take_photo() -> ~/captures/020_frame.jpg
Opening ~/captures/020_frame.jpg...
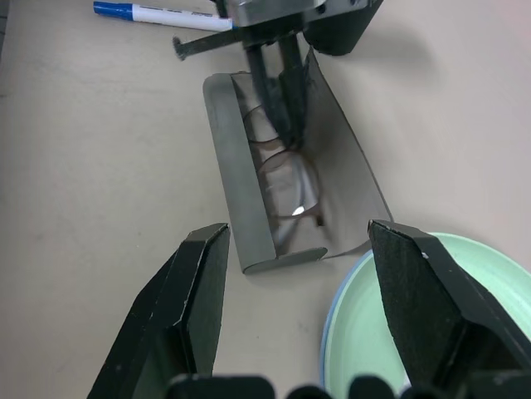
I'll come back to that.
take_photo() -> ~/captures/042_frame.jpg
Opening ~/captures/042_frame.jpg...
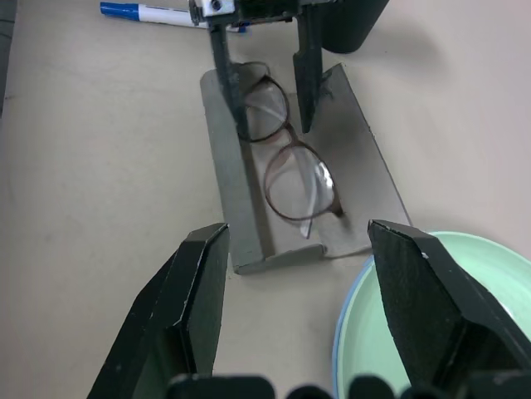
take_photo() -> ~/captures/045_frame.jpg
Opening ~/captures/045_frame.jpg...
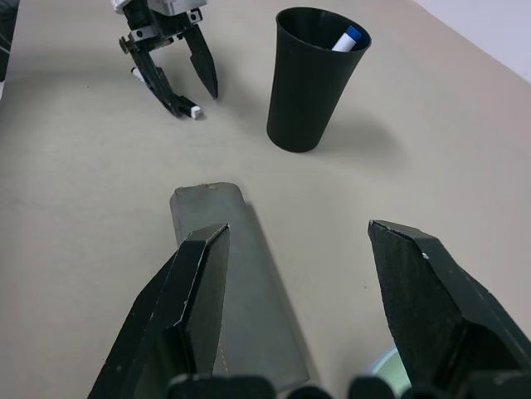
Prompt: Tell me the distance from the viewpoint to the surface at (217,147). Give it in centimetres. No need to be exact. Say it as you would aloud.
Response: Thirty-two centimetres.

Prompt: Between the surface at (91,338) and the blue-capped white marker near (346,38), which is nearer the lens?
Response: The surface at (91,338).

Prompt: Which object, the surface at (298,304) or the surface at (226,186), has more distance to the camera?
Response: The surface at (226,186).

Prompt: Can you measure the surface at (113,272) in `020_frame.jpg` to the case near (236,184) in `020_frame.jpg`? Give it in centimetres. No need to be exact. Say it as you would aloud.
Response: Ten centimetres.

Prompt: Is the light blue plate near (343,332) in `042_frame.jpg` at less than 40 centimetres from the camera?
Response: Yes.

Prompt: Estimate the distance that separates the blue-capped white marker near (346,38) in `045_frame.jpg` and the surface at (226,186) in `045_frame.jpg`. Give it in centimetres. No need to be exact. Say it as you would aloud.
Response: Sixteen centimetres.

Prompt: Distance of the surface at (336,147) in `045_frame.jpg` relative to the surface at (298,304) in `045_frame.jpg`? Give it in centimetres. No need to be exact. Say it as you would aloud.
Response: Eighteen centimetres.

